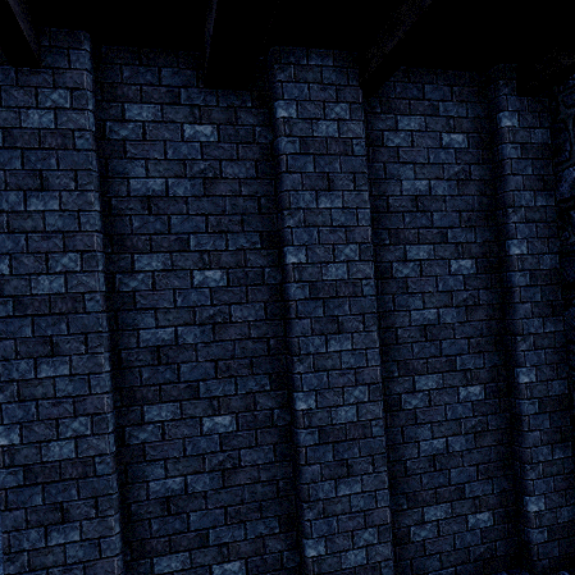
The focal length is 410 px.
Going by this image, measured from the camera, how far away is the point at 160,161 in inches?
162

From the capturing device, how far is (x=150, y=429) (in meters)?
3.89

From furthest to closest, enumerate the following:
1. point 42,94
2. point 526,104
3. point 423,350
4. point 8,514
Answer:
point 526,104 > point 423,350 > point 42,94 > point 8,514

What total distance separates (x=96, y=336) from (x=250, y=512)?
7.83ft

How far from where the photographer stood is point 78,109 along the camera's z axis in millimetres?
3744

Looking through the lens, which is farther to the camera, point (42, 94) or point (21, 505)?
point (42, 94)

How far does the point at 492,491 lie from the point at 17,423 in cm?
521

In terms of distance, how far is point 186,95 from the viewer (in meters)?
4.25

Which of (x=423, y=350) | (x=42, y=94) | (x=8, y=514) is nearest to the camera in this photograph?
(x=8, y=514)

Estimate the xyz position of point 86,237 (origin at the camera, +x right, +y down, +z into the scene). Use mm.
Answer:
(-1865, -454, 3676)

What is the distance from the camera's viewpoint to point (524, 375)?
195 inches

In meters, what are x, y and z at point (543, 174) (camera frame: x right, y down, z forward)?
(3.02, -1.32, 5.22)

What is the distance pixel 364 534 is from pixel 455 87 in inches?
204

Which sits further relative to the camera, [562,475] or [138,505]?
[562,475]

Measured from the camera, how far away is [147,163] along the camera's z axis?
13.4 feet

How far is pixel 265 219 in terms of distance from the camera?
14.4 ft

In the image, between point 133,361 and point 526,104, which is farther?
point 526,104

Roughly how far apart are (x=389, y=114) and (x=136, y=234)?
3163 millimetres

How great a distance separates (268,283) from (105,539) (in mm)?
2884

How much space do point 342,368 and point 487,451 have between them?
87.2 inches

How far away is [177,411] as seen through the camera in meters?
3.98

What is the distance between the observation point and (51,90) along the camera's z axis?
3690 mm

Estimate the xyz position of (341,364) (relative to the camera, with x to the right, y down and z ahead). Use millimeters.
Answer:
(545, 815, 4305)
